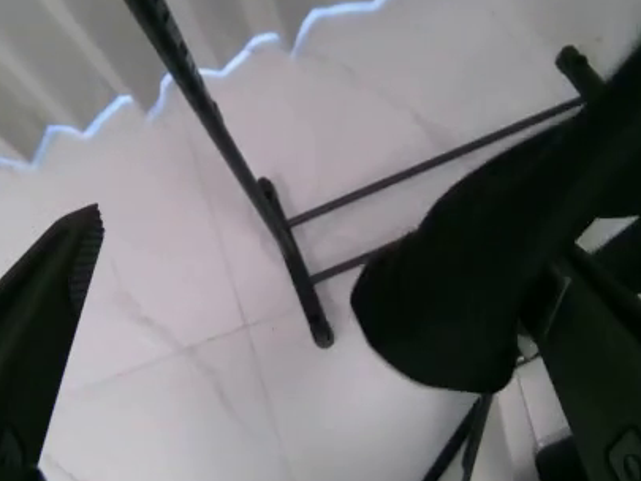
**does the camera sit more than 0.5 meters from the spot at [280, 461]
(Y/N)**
Y.

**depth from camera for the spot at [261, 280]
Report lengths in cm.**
109.0 centimeters.

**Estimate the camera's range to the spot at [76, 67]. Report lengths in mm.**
1182 millimeters.

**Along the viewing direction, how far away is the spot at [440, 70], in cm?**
122.3 centimeters.

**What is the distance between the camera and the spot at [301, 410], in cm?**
98.1 centimeters.

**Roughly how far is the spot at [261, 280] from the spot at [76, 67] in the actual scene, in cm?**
69.7 centimeters.

